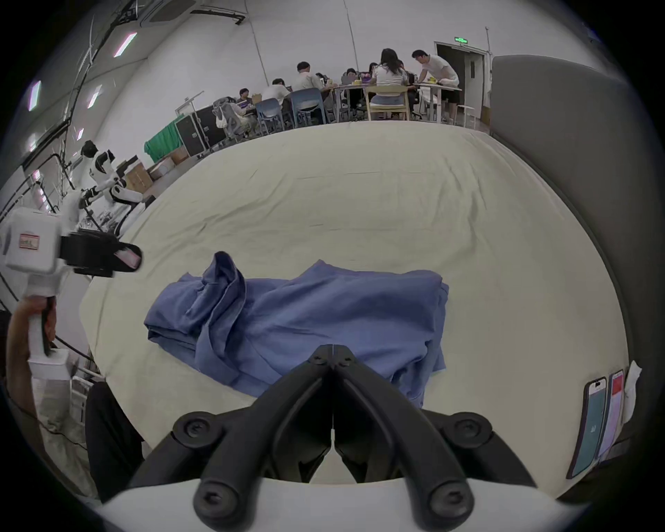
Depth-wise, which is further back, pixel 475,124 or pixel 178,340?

pixel 475,124

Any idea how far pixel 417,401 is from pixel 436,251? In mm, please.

209

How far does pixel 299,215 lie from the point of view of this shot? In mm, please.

386

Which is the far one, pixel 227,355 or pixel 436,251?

pixel 436,251

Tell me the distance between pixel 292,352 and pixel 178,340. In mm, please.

199

